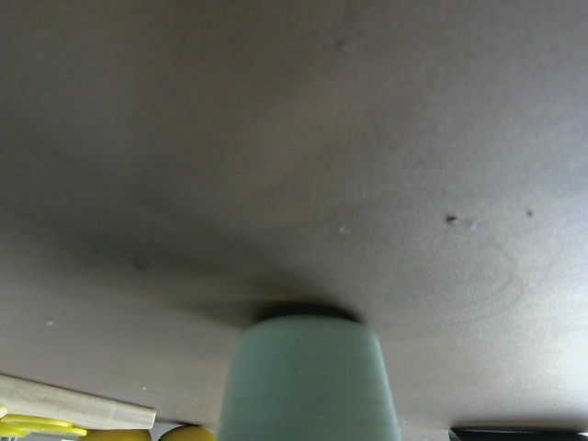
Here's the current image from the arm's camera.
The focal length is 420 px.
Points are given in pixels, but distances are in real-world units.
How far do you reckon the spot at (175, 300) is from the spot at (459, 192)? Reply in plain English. The real-world distance between the spot at (175, 300) and the spot at (459, 192) is approximately 11.0 centimeters.
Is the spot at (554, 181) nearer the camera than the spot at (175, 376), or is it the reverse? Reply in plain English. In the comparison between the spot at (554, 181) and the spot at (175, 376), the closer to the camera is the spot at (554, 181).
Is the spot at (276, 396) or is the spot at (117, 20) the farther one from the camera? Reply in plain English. Between the spot at (276, 396) and the spot at (117, 20), the greater distance from the camera belongs to the spot at (276, 396).
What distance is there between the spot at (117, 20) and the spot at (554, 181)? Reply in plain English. As the crow flies, the spot at (117, 20) to the spot at (554, 181) is 8.7 centimeters.
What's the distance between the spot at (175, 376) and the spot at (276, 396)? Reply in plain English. The vector from the spot at (175, 376) to the spot at (276, 396) has a length of 15.7 centimeters.
